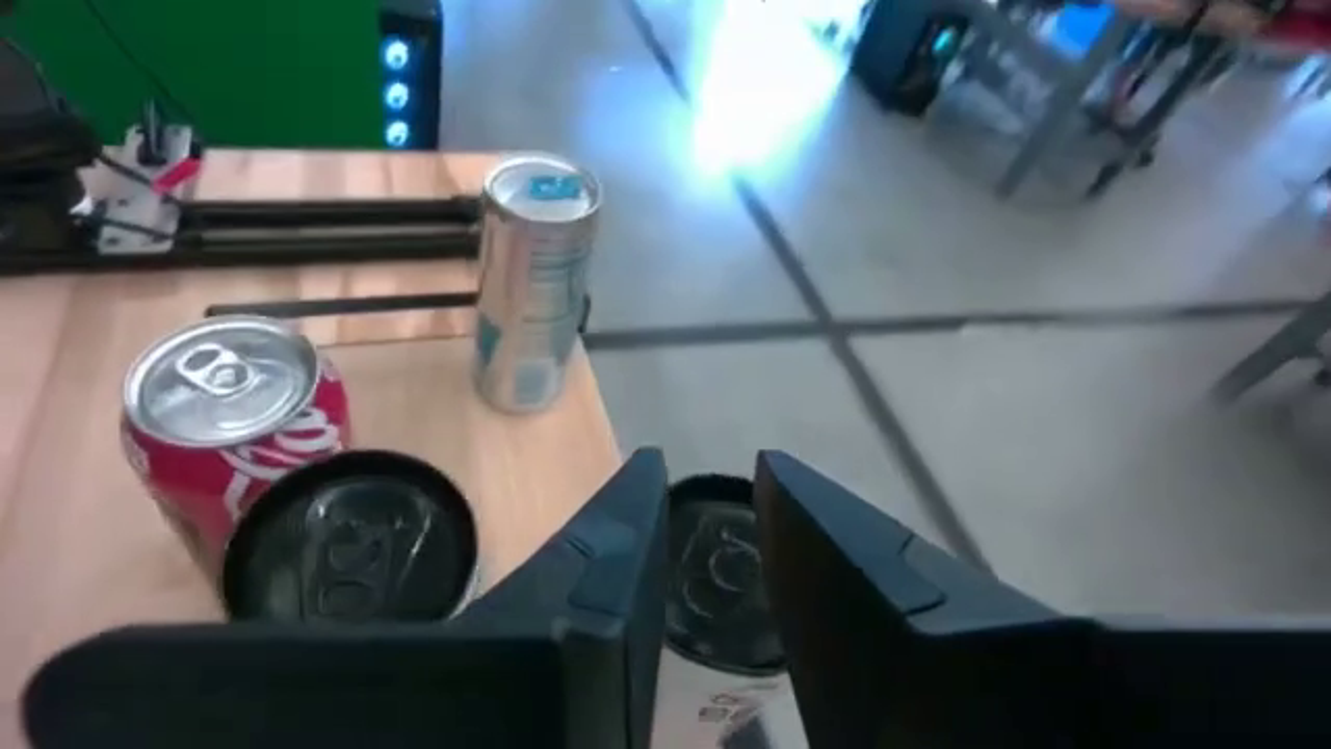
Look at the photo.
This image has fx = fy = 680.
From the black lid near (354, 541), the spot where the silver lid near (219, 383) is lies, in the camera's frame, 2.7 inches left, 1.4 inches up and 2.3 inches forward.
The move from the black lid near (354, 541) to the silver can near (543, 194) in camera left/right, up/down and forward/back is 0.7 inches right, 4.6 inches up and 5.7 inches forward.
